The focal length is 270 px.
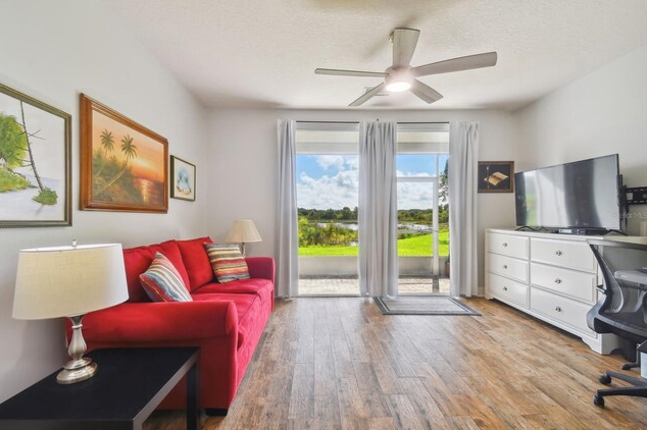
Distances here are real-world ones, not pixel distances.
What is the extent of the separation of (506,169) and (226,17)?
4.08 metres

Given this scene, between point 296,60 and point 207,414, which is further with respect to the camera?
point 296,60

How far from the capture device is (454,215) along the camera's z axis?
13.0 ft

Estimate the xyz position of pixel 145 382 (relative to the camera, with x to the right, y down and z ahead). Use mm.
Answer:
(-771, 726, 1177)

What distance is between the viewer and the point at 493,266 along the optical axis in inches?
148

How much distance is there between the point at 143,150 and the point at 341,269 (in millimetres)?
3131

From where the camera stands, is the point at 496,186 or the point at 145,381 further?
the point at 496,186

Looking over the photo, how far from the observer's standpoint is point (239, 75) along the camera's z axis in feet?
9.89

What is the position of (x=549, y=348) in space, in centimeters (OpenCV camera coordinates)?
(204, 121, 247)

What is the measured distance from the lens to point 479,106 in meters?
3.91

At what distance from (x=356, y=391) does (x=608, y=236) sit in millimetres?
2559

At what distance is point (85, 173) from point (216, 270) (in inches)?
57.0

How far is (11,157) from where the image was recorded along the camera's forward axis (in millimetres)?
1305

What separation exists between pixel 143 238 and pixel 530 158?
4.86 m

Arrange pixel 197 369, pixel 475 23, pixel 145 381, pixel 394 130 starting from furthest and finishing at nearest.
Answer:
1. pixel 394 130
2. pixel 475 23
3. pixel 197 369
4. pixel 145 381

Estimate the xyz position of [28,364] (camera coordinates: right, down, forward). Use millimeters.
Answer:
(-1505, 761, 1384)

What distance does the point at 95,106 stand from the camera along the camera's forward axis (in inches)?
72.9

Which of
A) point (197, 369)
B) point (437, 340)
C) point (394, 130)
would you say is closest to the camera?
point (197, 369)

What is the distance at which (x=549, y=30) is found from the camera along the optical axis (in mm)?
2285

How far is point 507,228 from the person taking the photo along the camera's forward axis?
406 cm

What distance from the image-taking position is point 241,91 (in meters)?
3.38

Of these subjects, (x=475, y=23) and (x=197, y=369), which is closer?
(x=197, y=369)

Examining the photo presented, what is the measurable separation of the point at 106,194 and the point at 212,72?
68.8 inches
